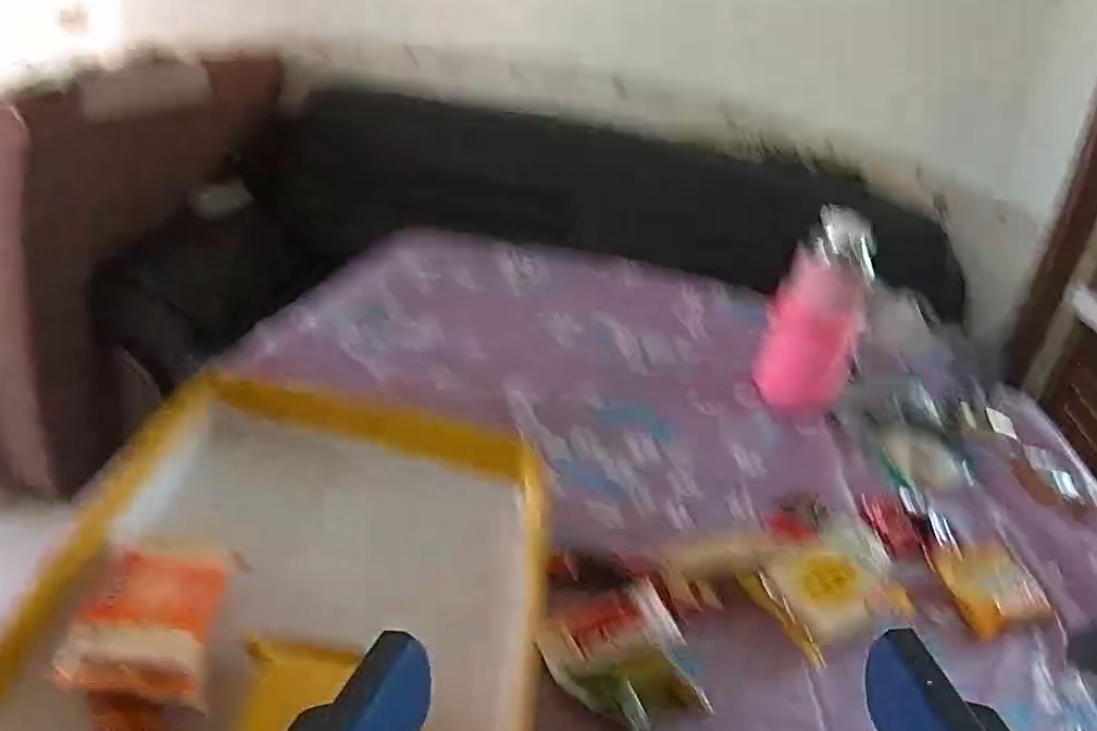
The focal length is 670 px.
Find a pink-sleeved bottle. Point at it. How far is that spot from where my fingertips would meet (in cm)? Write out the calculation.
Where the fingertips would meet: at (646, 634), depth ≈ 13.1 cm
Pink-sleeved bottle: at (809, 342), depth ≈ 59.2 cm
Forward = object depth − fingertip depth = 59.2 − 13.1 = 46.1 cm
Right of the fingertips ≈ 14.7 cm
Down from the fingertips ≈ -14.2 cm
Straight-line distance = √(forward² + right² + down²) = √(46.1² + 14.7² + (-14.2)²) = 50.4 cm
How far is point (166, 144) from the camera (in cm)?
108.2
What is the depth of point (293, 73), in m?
1.515
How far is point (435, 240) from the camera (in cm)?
78.0
